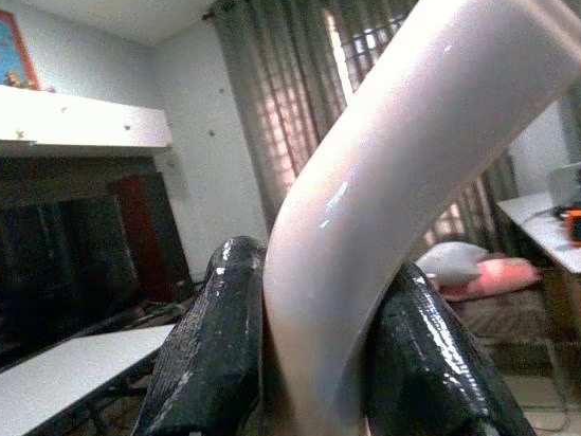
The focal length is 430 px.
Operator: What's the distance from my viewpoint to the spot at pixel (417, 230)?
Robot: 67 millimetres.
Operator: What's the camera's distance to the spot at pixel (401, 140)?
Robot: 63 millimetres.
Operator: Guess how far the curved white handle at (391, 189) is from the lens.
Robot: 64 millimetres.
